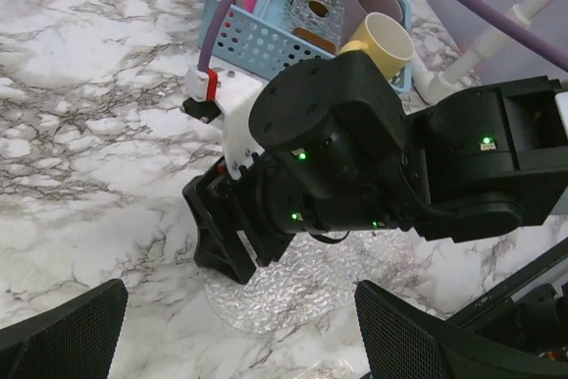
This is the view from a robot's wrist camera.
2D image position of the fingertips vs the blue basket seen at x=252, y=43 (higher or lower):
lower
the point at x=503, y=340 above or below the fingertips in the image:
below
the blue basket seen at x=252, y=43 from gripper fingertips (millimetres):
431
